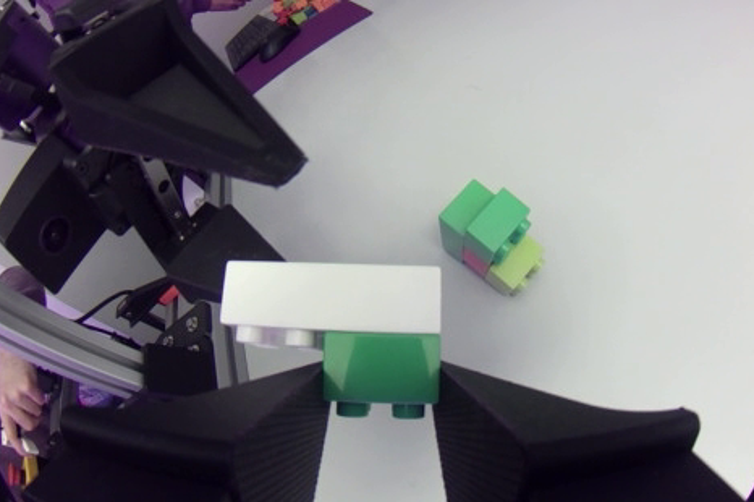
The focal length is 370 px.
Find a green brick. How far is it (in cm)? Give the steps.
Pixel: (385, 360)
Edge pixels: (380, 401), (381, 333)
Apparent span = √((381 - 380)² + (401 - 333)²) = 68 px
Real span ≈ 1.9 cm
Distance = focal length · real span / apparent span = 370 · 1.9 / 68 = 10.3 cm
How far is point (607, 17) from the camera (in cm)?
30.8
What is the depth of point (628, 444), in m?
0.039
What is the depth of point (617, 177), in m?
0.227
